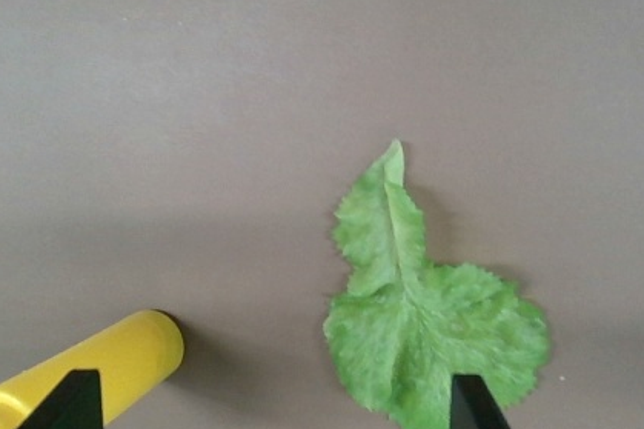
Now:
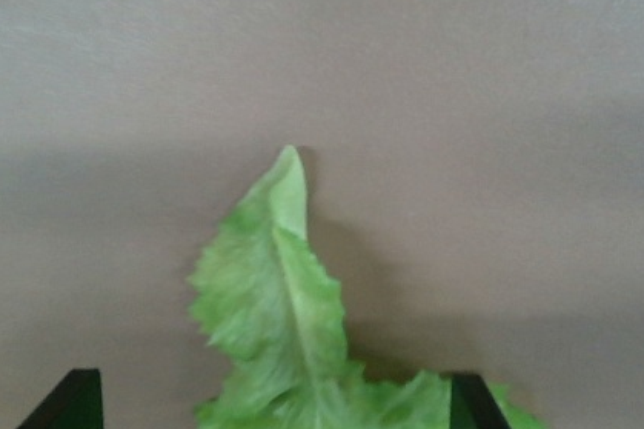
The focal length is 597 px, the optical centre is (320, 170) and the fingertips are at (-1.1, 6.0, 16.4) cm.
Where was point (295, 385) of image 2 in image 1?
[392, 280]
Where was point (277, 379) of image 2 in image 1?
[381, 276]
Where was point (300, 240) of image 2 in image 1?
[400, 188]
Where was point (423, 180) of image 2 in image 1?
[473, 163]
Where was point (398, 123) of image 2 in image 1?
[460, 129]
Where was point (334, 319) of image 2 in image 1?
[418, 234]
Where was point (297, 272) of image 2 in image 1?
[397, 209]
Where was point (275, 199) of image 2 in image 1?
[387, 168]
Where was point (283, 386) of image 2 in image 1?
[384, 281]
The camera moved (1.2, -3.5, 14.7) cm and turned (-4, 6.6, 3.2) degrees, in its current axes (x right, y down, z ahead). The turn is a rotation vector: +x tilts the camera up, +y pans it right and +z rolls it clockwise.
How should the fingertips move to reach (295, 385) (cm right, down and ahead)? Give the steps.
Same point in image 1: (392, 280)
Lens distortion: small
Corrected for the turn = (392, 280) rotated by (4, -6.6, -3.2) degrees = (327, 234)
Parallax in y = 234 − 385 = -151 px
Pixels from centre = 234 − 170 = 64 px
Depth = (focal length × move down − pixels from centre × move ahead) / parallax = (597 × (-3.5) − 64 × 14.7) / (-151) = (-2089.5 − 940.8) / (-151) = -3030.3 / (-151) = 20.1 cm
Right of the camera = (x − centre x) × depth / focal length = (295 − 320) × 20.1 / 597 = -0.8 cm
Down from the camera = (y − centre y) × depth / focal length = (385 − 170) × 20.1 / 597 = 7.2 cm
From the fingertips = (right, down, depth) − fingertips = (-0.8, 7.2, 20.1) − (-1.1, 6.0, 16.4) = (0.3, 1.2, 3.7) cm
Would closing now pinch that exact spot? no
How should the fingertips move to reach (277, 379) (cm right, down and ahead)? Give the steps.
Same point in image 1: (381, 276)
Lens distortion: small
Corrected for the turn = (381, 276) rotated by (4, -6.6, -3.2) degrees = (316, 231)
Parallax in y = 231 − 379 = -148 px
Pixels from centre = 231 − 170 = 61 px
Depth = (focal length × move down − pixels from centre × move ahead) / parallax = (597 × (-3.5) − 61 × 14.7) / (-148) = (-2089.5 − 896.7) / (-148) = -2986.2 / (-148) = 20.2 cm
Right of the camera = (x − centre x) × depth / focal length = (277 − 320) × 20.2 / 597 = -1.5 cm
Down from the camera = (y − centre y) × depth / focal length = (379 − 170) × 20.2 / 597 = 7.1 cm
From the fingertips = (right, down, depth) − fingertips = (-1.5, 7.1, 20.2) − (-1.1, 6.0, 16.4) = (-0.4, 1.1, 3.8) cm
Would closing now pinch that exact spot? no
